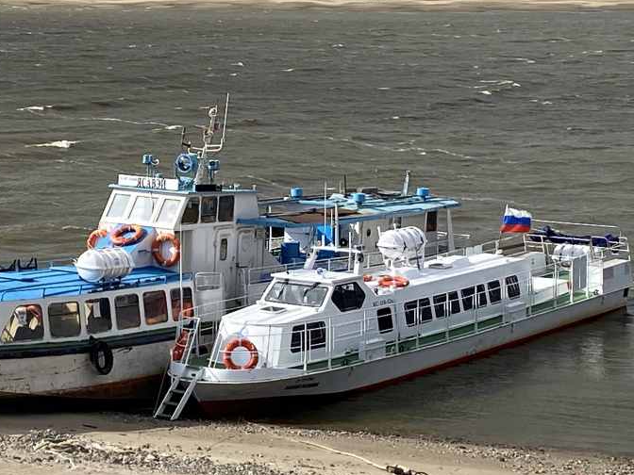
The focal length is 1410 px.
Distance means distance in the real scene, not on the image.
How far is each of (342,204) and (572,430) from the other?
7759 millimetres

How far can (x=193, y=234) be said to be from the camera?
2748cm

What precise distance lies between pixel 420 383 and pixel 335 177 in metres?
20.7

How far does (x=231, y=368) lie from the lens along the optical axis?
83.8ft

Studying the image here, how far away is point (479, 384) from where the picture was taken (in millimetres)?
29269

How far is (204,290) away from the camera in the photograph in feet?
89.6

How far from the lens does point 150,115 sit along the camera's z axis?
64.3 meters

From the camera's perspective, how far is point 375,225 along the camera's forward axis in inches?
1247

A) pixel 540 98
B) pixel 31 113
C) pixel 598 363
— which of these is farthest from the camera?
pixel 540 98

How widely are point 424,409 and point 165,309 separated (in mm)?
5340

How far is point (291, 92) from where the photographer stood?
75010 millimetres

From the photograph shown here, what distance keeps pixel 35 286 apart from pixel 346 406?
6.41 meters

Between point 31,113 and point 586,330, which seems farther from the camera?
point 31,113

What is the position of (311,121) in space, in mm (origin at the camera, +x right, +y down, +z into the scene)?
(-237, -5292, 63983)

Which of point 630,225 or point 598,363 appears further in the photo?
point 630,225

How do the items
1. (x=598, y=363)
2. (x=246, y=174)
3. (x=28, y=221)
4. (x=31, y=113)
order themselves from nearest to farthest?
(x=598, y=363) < (x=28, y=221) < (x=246, y=174) < (x=31, y=113)

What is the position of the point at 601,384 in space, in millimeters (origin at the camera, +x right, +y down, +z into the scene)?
(5835, 3033, 29506)

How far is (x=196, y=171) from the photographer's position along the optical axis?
91.7 ft

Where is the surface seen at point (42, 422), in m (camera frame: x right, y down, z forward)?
(-4.72, 3.20, 24.08)

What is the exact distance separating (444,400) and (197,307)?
526cm

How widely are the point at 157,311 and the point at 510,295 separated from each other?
9.54m

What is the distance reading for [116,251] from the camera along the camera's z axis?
26080mm

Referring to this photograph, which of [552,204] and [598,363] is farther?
[552,204]
